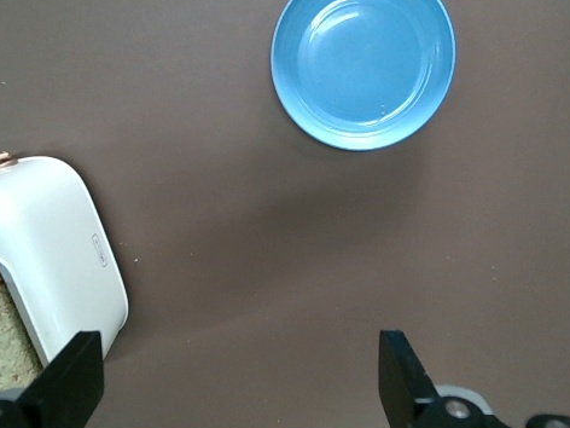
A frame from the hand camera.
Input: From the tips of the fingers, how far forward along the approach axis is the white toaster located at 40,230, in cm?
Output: Roughly 24.5 centimeters.
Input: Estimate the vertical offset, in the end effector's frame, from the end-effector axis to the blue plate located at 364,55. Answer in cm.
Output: Up 14.8 centimeters.
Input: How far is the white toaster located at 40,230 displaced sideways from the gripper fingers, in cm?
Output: Left 19.5 centimeters.
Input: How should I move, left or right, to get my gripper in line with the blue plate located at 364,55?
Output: Right.
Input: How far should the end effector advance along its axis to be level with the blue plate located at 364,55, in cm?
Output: Roughly 36.7 centimeters.
